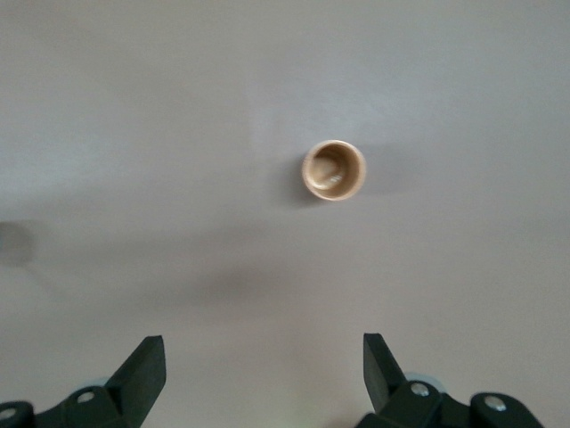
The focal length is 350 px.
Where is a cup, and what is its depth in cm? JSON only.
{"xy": [333, 168], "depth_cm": 58.0}
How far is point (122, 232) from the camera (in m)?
0.606
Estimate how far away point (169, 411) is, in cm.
65.9
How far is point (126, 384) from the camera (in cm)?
11.4
